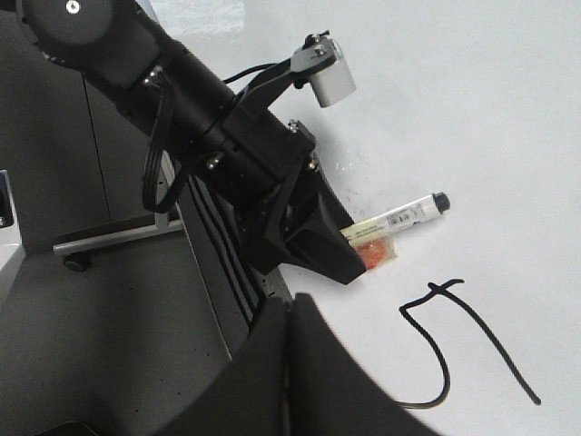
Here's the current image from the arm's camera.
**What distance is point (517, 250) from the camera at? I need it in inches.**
around 11.1 in

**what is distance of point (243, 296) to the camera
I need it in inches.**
around 15.4 in

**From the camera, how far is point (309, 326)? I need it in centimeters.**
around 9.5 cm

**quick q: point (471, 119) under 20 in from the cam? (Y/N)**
Y

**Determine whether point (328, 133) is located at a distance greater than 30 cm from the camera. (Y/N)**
Y

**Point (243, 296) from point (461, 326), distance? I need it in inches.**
around 7.3 in

